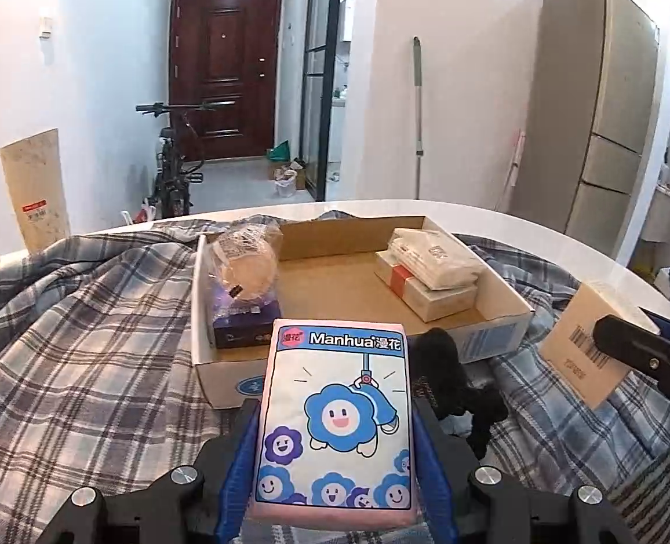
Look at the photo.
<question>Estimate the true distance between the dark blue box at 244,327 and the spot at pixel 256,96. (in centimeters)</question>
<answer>Approx. 407.0 centimeters</answer>
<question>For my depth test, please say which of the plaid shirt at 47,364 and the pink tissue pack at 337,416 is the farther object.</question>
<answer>The plaid shirt</answer>
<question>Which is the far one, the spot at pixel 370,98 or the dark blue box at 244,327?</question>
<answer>The spot at pixel 370,98</answer>
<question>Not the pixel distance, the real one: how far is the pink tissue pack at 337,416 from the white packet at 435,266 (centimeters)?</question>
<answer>Approx. 19.9 centimeters</answer>
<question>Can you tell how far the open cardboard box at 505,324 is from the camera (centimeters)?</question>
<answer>Approx. 23.4 centimeters</answer>
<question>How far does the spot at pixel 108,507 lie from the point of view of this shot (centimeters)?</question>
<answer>Approx. 5.6 centimeters</answer>
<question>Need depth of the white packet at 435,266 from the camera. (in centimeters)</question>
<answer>Approx. 27.8 centimeters</answer>
